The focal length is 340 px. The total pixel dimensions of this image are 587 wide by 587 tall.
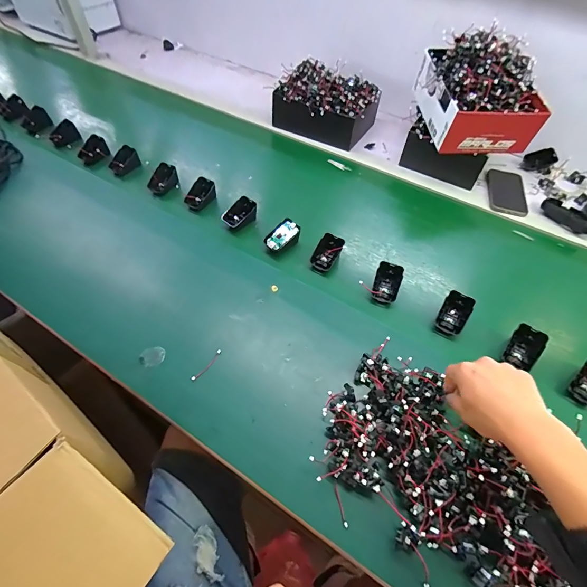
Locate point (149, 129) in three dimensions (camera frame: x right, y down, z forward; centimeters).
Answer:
(-62.0, -70.8, 146.1)

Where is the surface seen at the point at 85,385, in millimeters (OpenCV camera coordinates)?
(-430, 190, 701)

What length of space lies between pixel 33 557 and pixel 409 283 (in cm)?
61.4

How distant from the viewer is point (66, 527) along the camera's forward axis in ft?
1.19

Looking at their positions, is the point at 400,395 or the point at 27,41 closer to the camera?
the point at 400,395

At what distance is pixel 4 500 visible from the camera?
0.35 m

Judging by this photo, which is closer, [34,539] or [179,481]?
[34,539]

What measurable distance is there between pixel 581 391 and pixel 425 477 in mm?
281

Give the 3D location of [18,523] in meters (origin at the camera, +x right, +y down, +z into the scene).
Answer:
(-0.280, 0.234, 0.345)

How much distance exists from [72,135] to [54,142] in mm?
44

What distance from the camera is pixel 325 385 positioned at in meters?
0.49

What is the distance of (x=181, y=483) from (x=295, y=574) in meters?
0.27

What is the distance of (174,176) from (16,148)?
0.42 metres

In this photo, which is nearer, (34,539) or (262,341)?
(34,539)

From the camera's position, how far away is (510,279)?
3.220 feet

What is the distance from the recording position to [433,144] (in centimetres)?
73.0

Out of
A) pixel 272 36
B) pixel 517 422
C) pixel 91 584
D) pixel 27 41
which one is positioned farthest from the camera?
pixel 272 36

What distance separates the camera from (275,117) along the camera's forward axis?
886 mm

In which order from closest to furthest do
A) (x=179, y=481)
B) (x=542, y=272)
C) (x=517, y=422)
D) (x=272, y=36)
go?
1. (x=517, y=422)
2. (x=179, y=481)
3. (x=542, y=272)
4. (x=272, y=36)

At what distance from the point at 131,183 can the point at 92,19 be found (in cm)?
88.1

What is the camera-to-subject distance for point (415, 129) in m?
0.76

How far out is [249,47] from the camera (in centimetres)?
148.0

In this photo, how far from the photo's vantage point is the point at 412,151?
79.1 centimetres
